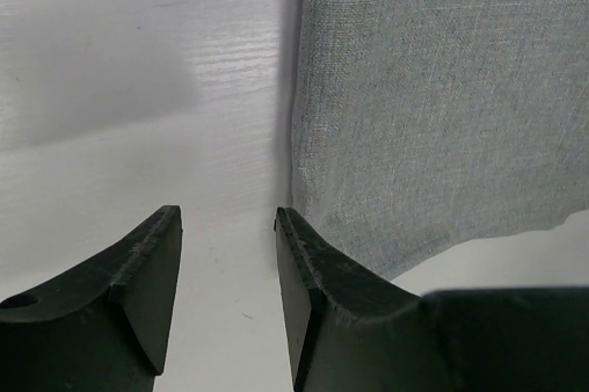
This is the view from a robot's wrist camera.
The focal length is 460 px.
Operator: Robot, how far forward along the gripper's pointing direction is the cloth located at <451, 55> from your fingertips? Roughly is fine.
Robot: Something like 9 centimetres.
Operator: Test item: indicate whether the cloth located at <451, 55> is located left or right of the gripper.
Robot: Hmm, right.
